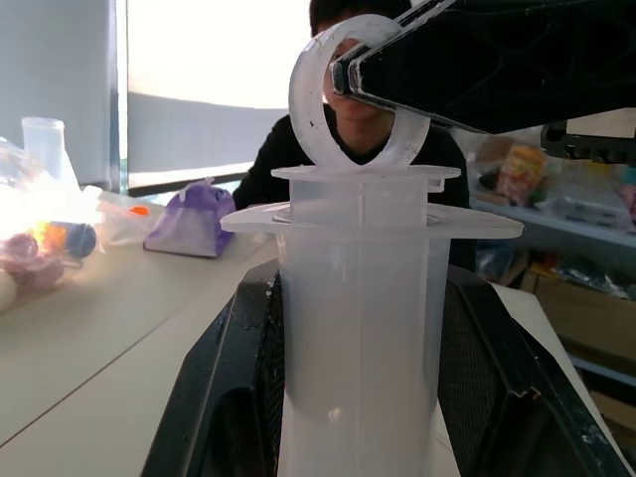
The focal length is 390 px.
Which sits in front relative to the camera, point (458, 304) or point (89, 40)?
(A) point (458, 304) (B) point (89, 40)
(A) point (458, 304)
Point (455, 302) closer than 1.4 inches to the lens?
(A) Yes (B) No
(B) No
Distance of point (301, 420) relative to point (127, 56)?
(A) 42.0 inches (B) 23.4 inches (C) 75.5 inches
(A) 42.0 inches
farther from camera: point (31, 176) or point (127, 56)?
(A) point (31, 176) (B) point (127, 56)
(B) point (127, 56)
